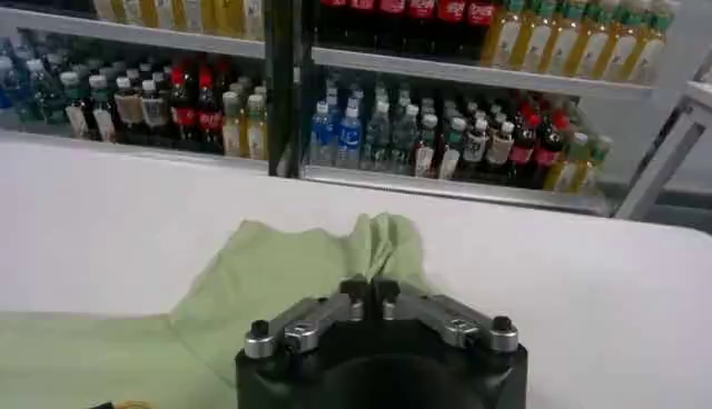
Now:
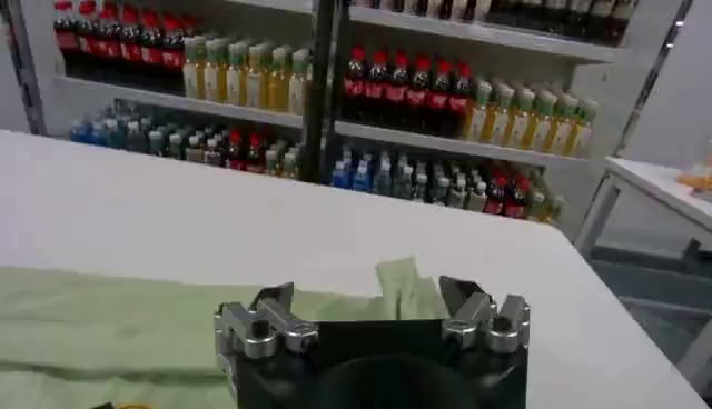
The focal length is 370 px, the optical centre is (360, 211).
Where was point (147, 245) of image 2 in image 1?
out of view
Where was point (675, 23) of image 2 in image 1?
out of view
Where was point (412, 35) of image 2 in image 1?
out of view
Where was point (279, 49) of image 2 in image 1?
out of view
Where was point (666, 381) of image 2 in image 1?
out of view
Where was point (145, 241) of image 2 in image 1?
out of view
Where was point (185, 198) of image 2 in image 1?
out of view
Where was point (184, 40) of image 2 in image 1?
out of view
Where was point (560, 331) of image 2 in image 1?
out of view
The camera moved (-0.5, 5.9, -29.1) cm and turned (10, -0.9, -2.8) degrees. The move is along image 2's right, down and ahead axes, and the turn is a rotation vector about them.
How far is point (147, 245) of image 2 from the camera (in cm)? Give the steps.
Match in image 1: out of view, so can't triangulate
Depth ≈ 39.2 cm
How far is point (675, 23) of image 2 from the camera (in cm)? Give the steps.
Match in image 1: out of view, so can't triangulate
Depth ≈ 101.2 cm
